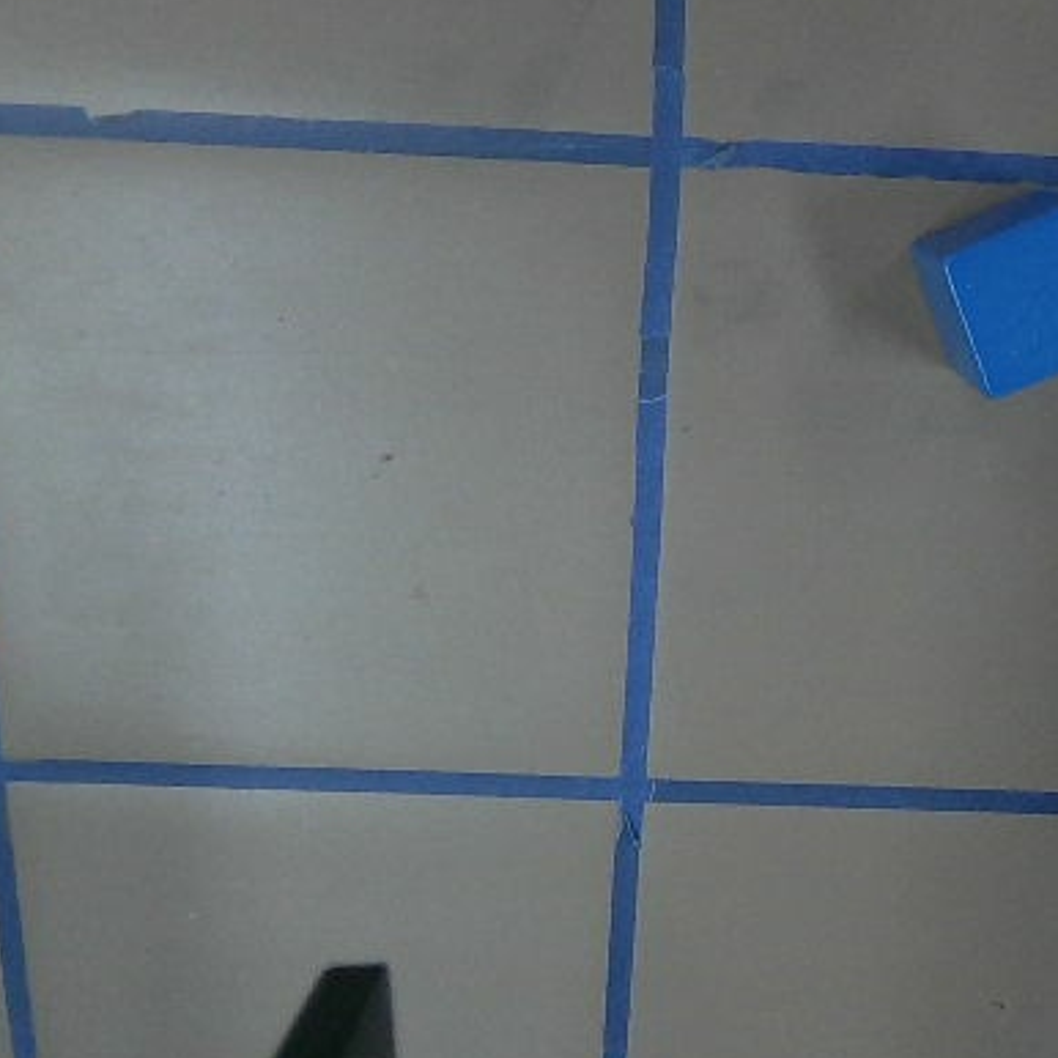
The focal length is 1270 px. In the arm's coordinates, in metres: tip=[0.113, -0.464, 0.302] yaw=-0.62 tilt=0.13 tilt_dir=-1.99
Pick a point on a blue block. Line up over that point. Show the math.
Blue block: at (1020, 286)
Spot straight below the gripper: (688, 485)
Offset right in the picture ~ 0.102 m
Offset up in the picture ~ 0.070 m
Picture right, in the arm's axes = (cos(yaw), sin(yaw)) = (cos(-0.62), sin(-0.62)) = (0.814, -0.581)
Picture up, in the arm's axes = (-sin(yaw), cos(yaw)) = (0.581, 0.814)
Move = offset right * picture right + offset up * picture up = 0.102 * (0.814, -0.581) + 0.070 * (0.581, 0.814) = (0.124, -0.002) m
Target = tip + move = (0.113, -0.464) + (0.124, -0.002) = (0.237, -0.466) m
Length of the move = sqrt(0.124**2 + (-0.002)**2) = 0.124 m
Lined up to begin with (within 0.02 m)? 0.124 >= 0.02, so no
